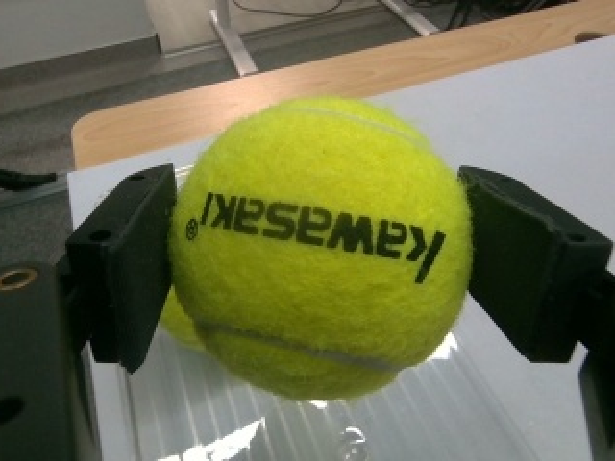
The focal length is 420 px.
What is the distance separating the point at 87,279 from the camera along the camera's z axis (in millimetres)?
75

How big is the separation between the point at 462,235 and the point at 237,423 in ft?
0.50

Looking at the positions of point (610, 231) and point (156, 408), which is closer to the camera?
point (156, 408)

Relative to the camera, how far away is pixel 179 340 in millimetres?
209

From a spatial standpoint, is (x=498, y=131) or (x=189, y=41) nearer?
(x=498, y=131)

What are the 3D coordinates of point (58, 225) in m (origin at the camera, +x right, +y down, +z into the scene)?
(-0.678, -0.013, 1.100)

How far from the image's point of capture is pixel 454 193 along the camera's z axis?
93 millimetres

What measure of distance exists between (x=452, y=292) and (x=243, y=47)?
1697 mm

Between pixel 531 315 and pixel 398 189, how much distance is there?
1.44 inches

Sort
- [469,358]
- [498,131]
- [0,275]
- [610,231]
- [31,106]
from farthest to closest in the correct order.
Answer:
[31,106]
[498,131]
[610,231]
[469,358]
[0,275]

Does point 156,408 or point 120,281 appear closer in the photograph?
point 120,281

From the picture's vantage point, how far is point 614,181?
30.7cm

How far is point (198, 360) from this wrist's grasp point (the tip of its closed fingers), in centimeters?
13.7

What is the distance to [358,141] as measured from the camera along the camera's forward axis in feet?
0.28

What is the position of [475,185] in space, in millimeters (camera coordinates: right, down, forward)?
(40, -11, 102)

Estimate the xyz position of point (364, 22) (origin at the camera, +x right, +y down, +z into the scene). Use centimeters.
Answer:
(24.6, -91.3, 183.1)

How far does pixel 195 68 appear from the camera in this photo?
1.58 metres

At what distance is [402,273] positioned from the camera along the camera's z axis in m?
0.08

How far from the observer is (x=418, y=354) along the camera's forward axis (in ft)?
0.30

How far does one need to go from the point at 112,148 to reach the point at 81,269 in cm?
30.8

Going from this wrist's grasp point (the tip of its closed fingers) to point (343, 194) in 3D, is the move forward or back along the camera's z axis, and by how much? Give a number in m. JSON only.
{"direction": "back", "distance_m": 0.027}

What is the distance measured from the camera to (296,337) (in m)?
0.08

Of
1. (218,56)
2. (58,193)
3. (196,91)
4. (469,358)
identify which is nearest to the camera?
(469,358)

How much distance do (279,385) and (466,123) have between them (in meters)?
0.31

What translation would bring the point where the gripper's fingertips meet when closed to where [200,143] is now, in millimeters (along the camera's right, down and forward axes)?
(-83, -64, 214)

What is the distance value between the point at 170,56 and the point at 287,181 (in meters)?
1.76

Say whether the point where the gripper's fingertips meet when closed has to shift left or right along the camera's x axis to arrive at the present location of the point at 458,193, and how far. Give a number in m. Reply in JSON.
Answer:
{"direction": "right", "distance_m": 0.034}
